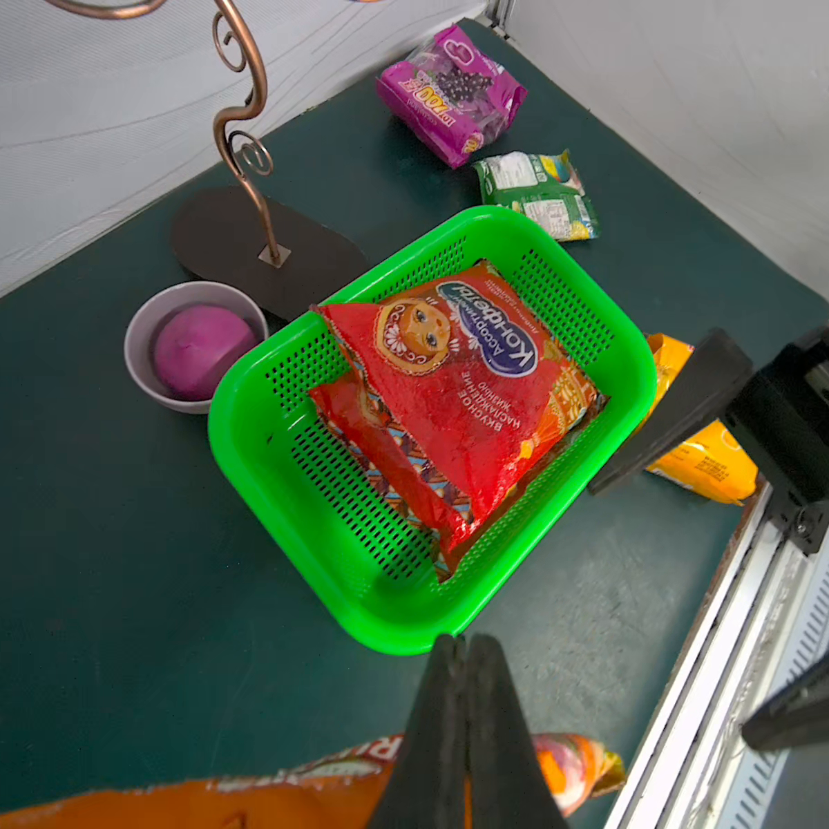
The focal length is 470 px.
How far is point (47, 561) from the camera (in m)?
0.38
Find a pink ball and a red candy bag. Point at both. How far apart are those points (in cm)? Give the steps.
Pink ball: at (206, 338), depth ≈ 39.8 cm
Red candy bag: at (473, 392), depth ≈ 42.0 cm
Difference across the image ≈ 23.3 cm
Depth difference = 42.0 - 39.8 = 2.2 cm
Distance = √(difference across the image² + depth difference²) = √(23.3² + 2.2²) = 23.4 cm
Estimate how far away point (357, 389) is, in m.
0.45
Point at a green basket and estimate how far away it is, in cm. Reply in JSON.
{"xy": [354, 548], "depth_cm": 43.7}
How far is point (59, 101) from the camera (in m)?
0.39
